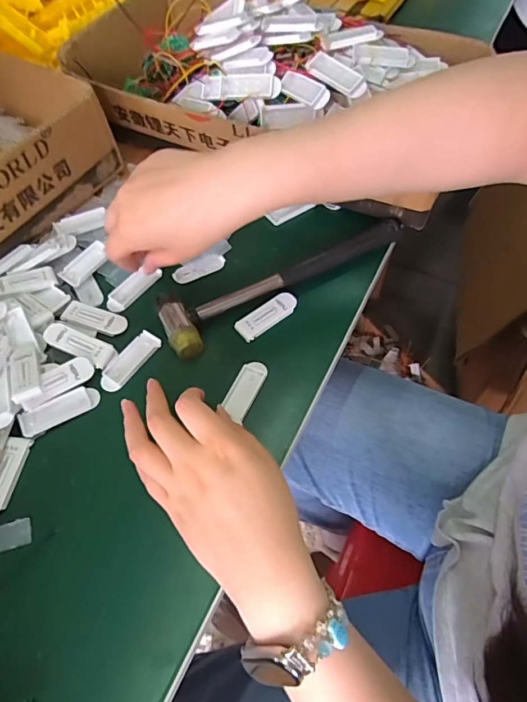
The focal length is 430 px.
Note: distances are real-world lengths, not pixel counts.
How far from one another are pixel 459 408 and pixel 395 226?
0.216 meters

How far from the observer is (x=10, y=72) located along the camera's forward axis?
0.461 m

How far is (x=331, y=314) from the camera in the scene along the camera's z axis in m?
0.422

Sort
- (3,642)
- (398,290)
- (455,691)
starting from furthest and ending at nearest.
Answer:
(398,290)
(455,691)
(3,642)

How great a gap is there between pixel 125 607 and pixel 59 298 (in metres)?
0.255

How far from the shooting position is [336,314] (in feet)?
1.388

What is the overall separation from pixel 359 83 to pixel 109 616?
448 mm

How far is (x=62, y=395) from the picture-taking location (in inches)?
13.26

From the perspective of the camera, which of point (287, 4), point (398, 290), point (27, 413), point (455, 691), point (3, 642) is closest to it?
point (3, 642)

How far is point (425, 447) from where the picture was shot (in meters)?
0.438

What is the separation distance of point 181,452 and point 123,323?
0.152 metres

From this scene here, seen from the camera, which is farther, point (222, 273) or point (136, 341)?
point (222, 273)

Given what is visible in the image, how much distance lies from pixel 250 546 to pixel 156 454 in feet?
0.269

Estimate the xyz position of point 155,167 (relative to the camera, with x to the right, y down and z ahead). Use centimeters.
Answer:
(-7.3, -12.5, 29.3)

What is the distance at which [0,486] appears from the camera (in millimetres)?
303

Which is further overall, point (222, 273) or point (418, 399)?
point (418, 399)

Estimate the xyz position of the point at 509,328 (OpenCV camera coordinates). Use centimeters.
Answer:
(42.8, -3.9, 75.1)

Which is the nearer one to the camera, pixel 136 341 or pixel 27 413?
pixel 27 413

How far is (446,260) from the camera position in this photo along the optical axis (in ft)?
4.479

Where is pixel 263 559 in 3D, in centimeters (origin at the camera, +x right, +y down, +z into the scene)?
(0.0, 11.7, 24.3)

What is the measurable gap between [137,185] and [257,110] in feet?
0.626

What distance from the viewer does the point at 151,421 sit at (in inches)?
11.12

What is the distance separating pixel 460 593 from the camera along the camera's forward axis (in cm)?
37.6
